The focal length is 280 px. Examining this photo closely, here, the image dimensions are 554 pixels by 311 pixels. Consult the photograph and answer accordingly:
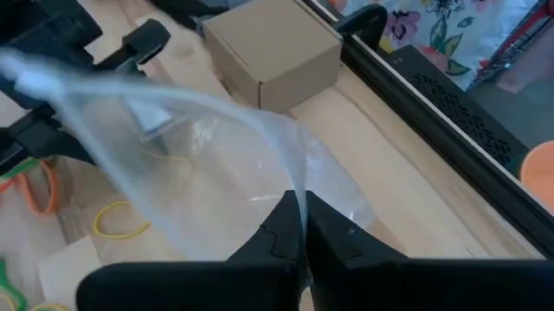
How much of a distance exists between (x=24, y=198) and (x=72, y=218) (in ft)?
0.171

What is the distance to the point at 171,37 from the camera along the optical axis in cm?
35.0

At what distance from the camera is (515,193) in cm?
24.7

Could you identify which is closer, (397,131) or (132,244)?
(132,244)

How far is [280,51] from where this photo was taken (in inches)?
10.75

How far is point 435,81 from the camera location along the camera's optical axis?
0.497m

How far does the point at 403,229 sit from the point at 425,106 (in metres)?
0.129

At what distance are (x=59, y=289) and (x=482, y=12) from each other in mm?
1175

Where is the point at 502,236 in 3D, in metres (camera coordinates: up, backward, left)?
(-0.072, -0.245, -0.201)

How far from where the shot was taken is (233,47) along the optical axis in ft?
0.898

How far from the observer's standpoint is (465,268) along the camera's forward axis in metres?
0.035

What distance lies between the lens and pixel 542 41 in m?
1.184

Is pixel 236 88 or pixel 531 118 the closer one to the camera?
pixel 236 88

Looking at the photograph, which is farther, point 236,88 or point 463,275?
point 236,88

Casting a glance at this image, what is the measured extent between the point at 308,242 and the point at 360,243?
2.3 cm

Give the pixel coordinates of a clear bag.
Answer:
[198, 164]

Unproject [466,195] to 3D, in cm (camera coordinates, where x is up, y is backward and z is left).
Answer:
(-3.8, -26.2, -18.0)

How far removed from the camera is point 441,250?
0.782 ft
